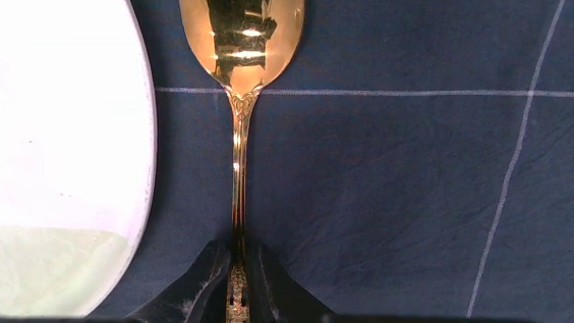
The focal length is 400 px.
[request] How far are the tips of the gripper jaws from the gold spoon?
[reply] about 8.3 cm
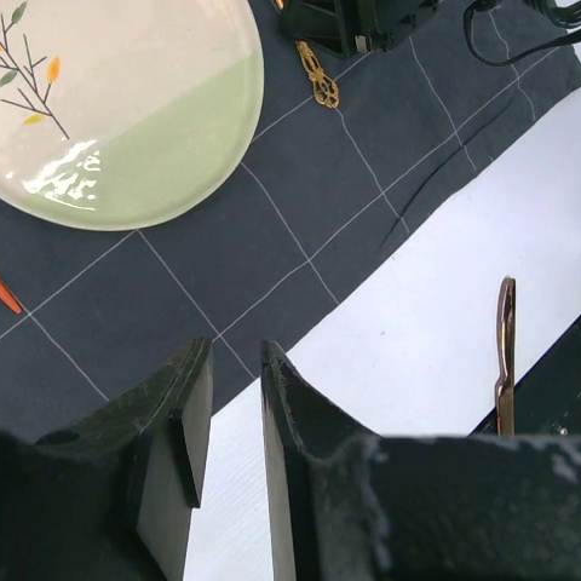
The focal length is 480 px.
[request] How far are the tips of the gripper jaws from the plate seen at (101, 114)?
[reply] about 21.3 cm
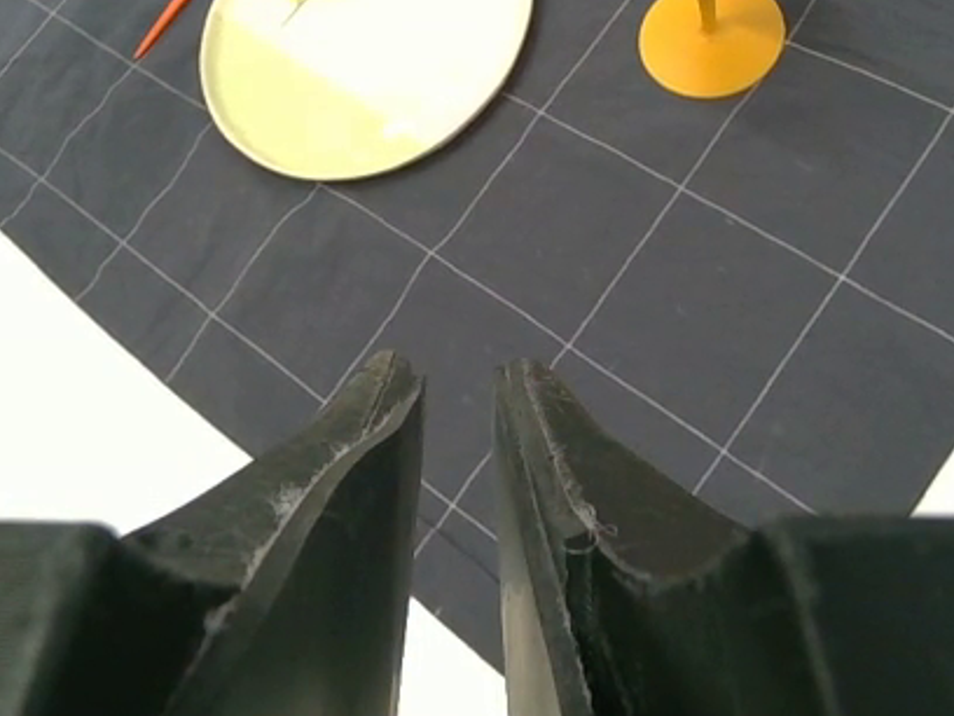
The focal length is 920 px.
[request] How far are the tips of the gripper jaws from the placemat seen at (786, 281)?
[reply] about 31.6 cm
